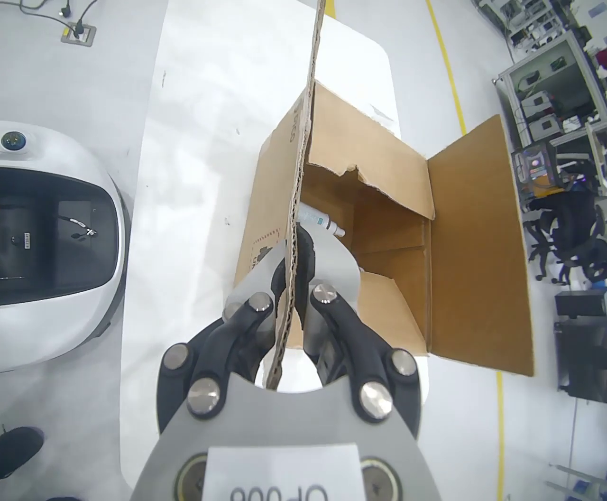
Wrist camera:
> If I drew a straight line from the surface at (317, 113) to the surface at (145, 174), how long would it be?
around 0.268 metres
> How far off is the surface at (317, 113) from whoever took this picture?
around 0.255 metres
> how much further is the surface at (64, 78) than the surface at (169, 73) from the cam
around 0.436 metres
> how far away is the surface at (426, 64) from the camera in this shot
around 1.928 metres
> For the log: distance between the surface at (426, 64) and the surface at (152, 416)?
around 2.871 metres
